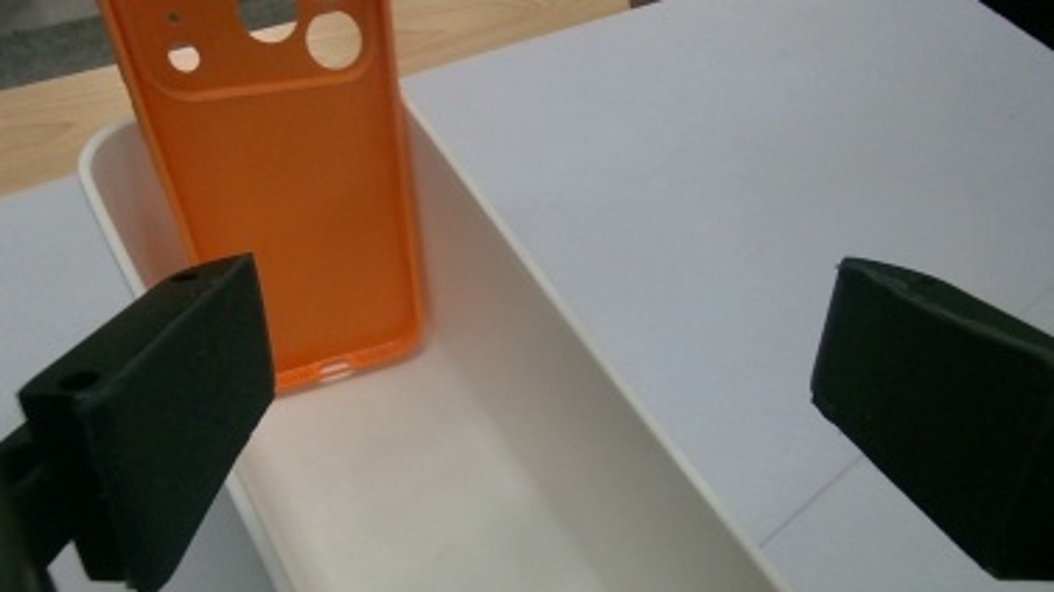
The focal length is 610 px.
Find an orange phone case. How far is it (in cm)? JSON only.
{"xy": [270, 127], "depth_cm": 18.9}
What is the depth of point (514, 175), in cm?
31.9
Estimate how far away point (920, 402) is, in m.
0.076
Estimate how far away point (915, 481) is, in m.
0.078
